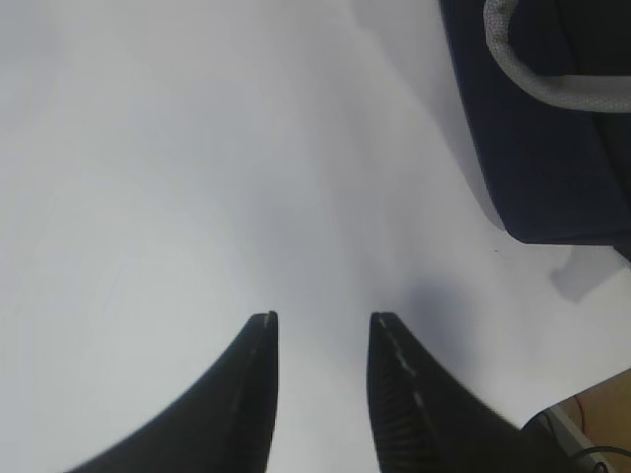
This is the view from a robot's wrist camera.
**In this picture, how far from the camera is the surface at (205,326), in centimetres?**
34.5 centimetres

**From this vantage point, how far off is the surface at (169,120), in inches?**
13.6 inches

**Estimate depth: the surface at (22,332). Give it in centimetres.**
33.0 centimetres

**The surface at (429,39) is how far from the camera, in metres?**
0.370 metres

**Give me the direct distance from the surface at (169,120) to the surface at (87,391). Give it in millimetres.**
195 millimetres

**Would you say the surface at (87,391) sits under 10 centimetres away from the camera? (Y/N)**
N

